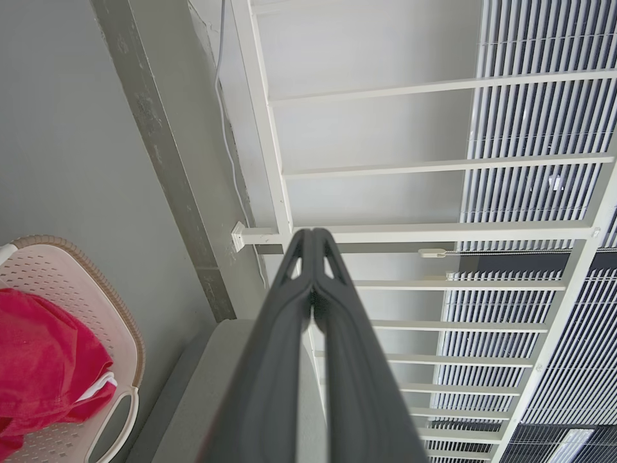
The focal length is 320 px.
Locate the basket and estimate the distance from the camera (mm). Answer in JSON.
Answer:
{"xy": [83, 283], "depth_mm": 395}

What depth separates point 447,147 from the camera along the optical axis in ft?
3.134

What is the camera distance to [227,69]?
922 mm

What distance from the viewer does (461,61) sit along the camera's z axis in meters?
0.827

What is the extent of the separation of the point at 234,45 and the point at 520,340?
1.335 metres

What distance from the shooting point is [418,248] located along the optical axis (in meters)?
1.060

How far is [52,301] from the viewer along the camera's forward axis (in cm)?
41.2

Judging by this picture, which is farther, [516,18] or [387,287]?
[387,287]

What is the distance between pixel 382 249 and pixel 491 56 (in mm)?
650

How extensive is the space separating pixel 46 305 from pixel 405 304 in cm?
105.3

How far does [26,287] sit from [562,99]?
40.79 inches

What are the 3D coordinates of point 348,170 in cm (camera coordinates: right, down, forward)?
(10.1, -15.7, 80.7)

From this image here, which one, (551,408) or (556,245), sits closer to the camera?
(556,245)

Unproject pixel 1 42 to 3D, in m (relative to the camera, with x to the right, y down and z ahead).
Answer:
(-0.423, -0.260, 0.392)

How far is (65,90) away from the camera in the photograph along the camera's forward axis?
19.33 inches

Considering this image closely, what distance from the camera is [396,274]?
118.0 cm

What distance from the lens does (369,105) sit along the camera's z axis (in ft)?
2.998

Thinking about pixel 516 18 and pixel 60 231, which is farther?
pixel 516 18
